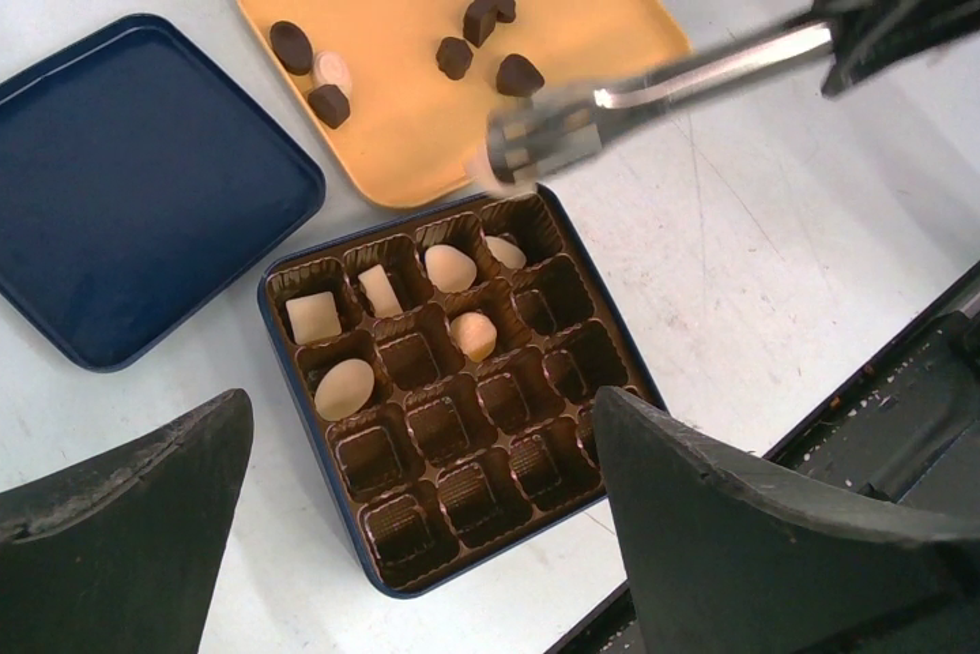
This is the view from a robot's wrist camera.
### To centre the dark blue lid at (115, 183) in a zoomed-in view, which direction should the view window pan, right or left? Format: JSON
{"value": "left"}

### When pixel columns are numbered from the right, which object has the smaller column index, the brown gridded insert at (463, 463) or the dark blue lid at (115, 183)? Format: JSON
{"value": "the brown gridded insert"}

